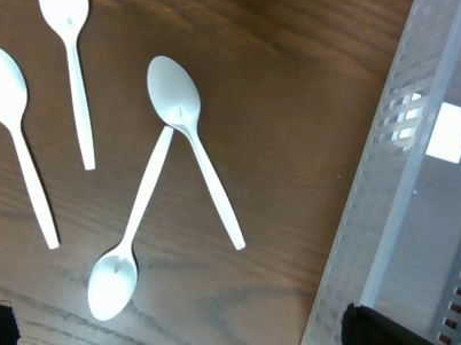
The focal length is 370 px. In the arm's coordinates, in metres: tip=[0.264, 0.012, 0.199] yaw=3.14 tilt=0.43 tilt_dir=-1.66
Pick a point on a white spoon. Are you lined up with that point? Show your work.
White spoon: at (1, 84)
Where the gripper would land: (164, 228)
Gap right in the image ~ -0.130 m
Gap up in the image ~ 0.114 m
Image right, in the arm's axes = (cos(yaw), sin(yaw)) = (cos(3.14), sin(3.14)) = (-1.000, 0.002)
Image up, in the arm's axes = (-sin(yaw), cos(yaw)) = (-0.002, -1.000)
Move = gap right * image right + gap up * image up = -0.130 * (-1.000, 0.002) + 0.114 * (-0.002, -1.000) = (0.130, -0.114) m
Goal = tip + move = (0.264, 0.012) + (0.130, -0.114) = (0.394, -0.102) m
Length of the move = sqrt(0.130**2 + (-0.114)**2) = 0.173 m
Lined up (within 0.02 m)? 0.173 >= 0.02, so no
